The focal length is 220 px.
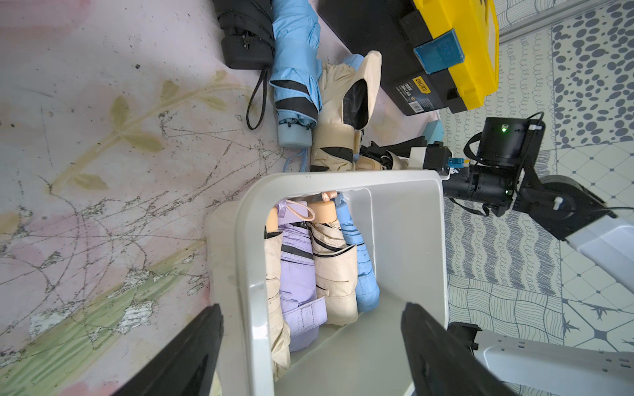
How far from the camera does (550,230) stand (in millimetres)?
305

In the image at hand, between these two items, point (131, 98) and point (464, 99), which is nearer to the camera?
point (131, 98)

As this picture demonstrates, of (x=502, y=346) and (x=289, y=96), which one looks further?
(x=502, y=346)

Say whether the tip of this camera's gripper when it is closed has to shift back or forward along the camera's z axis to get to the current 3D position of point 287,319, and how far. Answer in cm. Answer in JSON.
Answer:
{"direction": "forward", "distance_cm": 15.7}

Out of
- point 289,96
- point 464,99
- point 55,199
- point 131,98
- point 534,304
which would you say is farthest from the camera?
point 534,304

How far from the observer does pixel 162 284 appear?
0.209 meters

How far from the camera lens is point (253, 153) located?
0.898 feet

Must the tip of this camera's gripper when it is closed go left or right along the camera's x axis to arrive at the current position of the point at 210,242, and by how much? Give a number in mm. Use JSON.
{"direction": "left", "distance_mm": 106}

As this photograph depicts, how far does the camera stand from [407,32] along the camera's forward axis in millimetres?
334

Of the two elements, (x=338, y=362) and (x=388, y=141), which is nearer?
(x=338, y=362)

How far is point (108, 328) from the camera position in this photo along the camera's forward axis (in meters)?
0.183

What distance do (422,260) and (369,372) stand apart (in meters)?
0.164

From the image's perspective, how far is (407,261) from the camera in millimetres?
357

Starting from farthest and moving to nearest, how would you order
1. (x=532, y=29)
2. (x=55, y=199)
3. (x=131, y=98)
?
1. (x=532, y=29)
2. (x=131, y=98)
3. (x=55, y=199)

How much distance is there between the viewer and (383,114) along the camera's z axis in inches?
19.30

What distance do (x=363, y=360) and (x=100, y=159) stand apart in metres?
0.330

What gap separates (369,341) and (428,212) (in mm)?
186

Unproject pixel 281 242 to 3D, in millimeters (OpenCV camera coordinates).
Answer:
(-33, 51, 242)

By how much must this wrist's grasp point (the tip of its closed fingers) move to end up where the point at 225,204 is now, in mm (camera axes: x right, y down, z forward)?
(-94, -39, 145)

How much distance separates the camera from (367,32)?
1.177 feet

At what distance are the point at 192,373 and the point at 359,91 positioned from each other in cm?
27.2

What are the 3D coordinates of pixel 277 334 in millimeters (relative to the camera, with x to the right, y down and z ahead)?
(-35, 133, 223)

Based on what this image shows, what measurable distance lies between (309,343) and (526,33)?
950 mm

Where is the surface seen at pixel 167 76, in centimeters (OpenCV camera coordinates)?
(-13.9, -10.5, 21.4)

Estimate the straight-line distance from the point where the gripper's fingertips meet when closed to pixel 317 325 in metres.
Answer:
0.204

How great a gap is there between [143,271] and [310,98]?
0.241 m

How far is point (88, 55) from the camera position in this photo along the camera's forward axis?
0.178 meters
